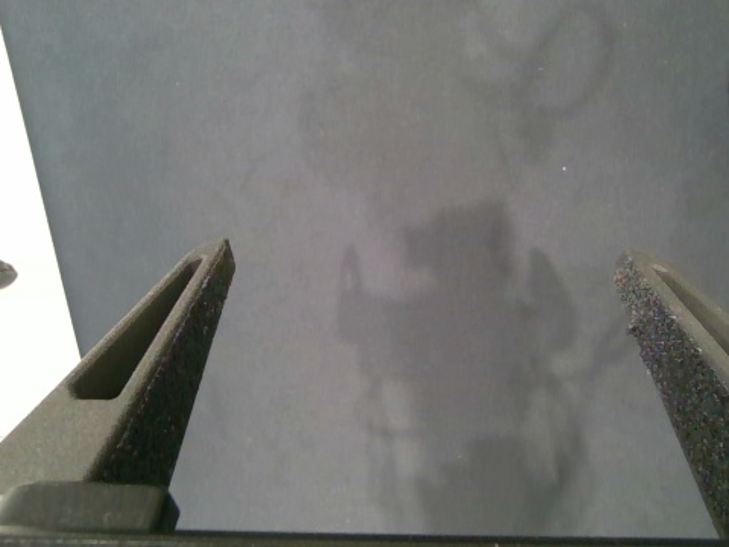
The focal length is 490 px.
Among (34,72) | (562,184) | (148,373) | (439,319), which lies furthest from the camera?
(34,72)

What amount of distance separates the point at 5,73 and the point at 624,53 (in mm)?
365

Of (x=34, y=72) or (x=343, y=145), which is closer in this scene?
(x=343, y=145)

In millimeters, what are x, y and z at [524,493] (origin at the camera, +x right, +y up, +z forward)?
(97, -132, 292)

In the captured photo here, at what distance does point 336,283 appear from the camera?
0.296 metres

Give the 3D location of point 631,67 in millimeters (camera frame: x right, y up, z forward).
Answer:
(139, 107, 250)

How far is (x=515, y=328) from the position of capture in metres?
0.280

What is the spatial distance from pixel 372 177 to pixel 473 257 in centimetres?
7.3

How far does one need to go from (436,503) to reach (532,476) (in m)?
0.061

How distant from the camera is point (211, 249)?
11.7 centimetres

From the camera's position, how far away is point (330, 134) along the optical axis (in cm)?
28.3

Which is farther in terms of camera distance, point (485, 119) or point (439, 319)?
point (439, 319)

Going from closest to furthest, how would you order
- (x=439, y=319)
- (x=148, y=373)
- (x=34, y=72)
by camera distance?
(x=148, y=373) < (x=439, y=319) < (x=34, y=72)

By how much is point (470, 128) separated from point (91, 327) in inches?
10.64

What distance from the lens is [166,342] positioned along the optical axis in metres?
0.089

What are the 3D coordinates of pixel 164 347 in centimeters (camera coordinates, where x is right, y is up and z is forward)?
(-3.5, -1.3, 8.8)

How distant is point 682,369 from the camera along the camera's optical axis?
9.2 cm

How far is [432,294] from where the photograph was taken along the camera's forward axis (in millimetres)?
286

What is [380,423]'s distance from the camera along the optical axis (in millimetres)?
303

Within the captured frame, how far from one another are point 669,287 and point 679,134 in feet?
0.631

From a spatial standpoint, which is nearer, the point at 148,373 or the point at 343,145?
the point at 148,373

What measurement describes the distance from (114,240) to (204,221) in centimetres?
6.3

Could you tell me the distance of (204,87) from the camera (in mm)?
292
